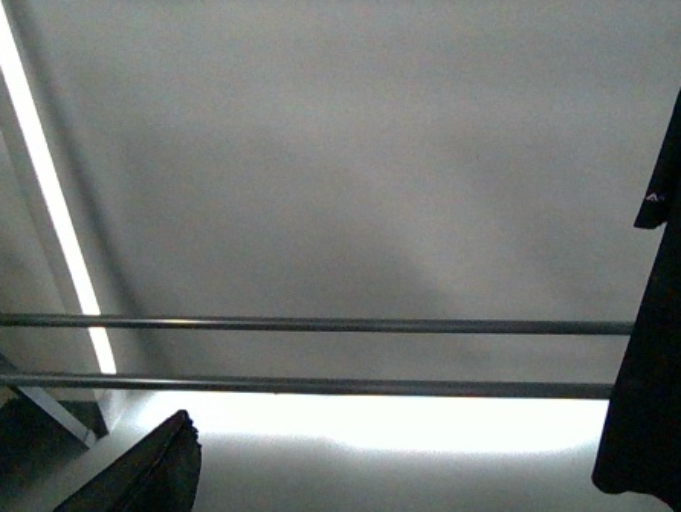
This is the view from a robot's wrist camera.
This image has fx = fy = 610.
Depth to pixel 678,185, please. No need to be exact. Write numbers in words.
sixty-five centimetres
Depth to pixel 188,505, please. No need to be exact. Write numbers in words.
ten centimetres
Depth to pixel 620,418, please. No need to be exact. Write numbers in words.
seventy-six centimetres
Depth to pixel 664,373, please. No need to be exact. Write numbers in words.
seventy-one centimetres
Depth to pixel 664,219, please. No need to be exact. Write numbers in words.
sixty-eight centimetres
